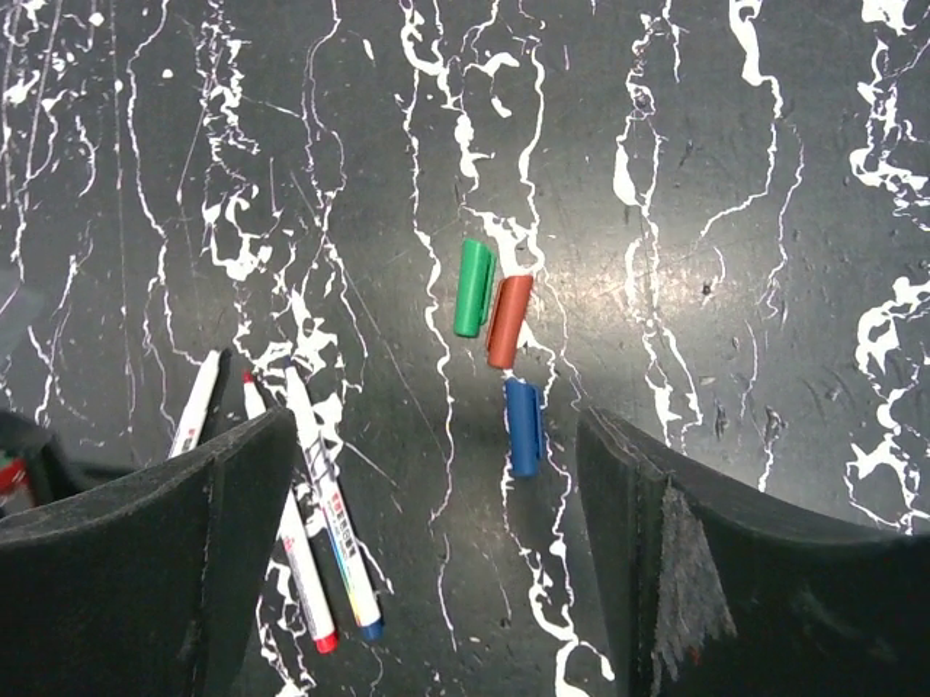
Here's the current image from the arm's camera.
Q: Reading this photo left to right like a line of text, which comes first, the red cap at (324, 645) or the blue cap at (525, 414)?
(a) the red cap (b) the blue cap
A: (a)
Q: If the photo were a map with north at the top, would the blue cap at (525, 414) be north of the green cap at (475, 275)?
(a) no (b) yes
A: (a)
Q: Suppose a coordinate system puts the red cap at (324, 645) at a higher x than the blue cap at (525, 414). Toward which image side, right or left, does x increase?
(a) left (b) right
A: (a)
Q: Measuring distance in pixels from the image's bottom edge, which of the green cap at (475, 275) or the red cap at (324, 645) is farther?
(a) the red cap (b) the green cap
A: (b)
